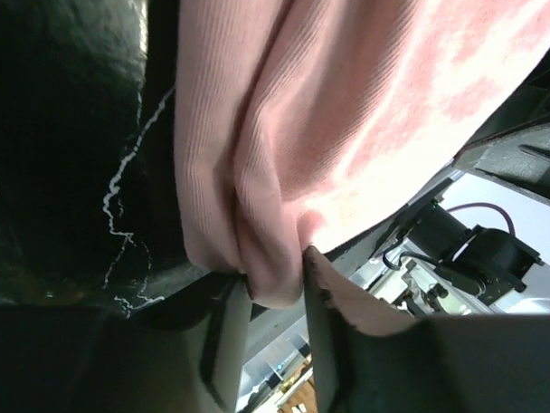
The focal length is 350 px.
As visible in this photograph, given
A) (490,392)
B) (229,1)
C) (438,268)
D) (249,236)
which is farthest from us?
(438,268)

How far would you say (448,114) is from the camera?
4.90 inches

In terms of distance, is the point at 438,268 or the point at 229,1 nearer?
the point at 229,1

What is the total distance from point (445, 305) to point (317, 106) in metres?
1.54

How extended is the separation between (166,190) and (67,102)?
3.5cm

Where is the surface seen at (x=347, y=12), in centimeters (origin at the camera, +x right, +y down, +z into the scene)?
(1.4, -3.9, 7.0)

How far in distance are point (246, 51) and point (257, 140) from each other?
2.1 cm

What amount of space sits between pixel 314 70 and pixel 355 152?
0.121ft

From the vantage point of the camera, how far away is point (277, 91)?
2.91 inches

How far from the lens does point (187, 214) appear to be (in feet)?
0.29

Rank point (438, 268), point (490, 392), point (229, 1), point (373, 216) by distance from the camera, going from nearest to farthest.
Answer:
point (490, 392) → point (229, 1) → point (373, 216) → point (438, 268)

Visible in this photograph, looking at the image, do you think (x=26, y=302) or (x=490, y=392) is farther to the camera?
(x=26, y=302)

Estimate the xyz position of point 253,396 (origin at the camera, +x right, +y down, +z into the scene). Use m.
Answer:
(-0.047, 0.420, 0.775)

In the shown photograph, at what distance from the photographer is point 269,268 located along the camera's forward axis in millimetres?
113

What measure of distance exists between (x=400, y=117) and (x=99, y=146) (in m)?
0.09

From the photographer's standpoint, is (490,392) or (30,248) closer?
(490,392)

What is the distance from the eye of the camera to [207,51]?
6.0 centimetres

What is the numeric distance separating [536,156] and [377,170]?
137 mm

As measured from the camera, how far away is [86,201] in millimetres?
71

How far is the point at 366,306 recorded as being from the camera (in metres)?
0.08

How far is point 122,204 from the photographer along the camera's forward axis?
80mm

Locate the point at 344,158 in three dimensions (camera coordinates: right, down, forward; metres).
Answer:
(0.019, -0.013, 0.098)

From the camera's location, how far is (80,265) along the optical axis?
0.275 feet
